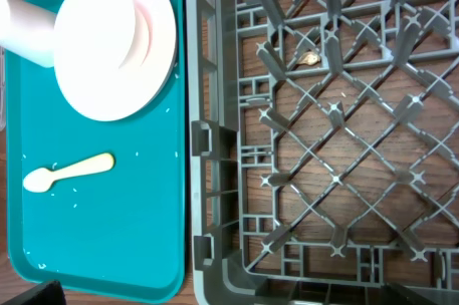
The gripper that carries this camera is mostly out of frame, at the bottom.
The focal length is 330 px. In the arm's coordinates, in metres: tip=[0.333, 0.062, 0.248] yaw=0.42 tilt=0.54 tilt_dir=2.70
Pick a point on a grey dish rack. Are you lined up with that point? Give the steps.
Grey dish rack: pixel (290, 297)
Spot straight below the gripper: (310, 208)
Error right in the image ≈ -0.013 m
Error up in the image ≈ -0.078 m
Image right, in the arm's axes = (cos(yaw), sin(yaw)) = (cos(0.42), sin(0.42)) = (0.913, 0.408)
Image up, in the arm's axes = (-sin(yaw), cos(yaw)) = (-0.408, 0.913)
Move = error right × image right + error up × image up = -0.013 × (0.913, 0.408) + (-0.078) × (-0.408, 0.913) = (0.020, -0.077) m
Target = tip + move = (0.333, 0.062) + (0.020, -0.077) = (0.353, -0.015) m
Length of the move = √(0.020² + (-0.077)²) = 0.080 m
Lined up (within 0.02 m)? 0.080 ≥ 0.02, so no
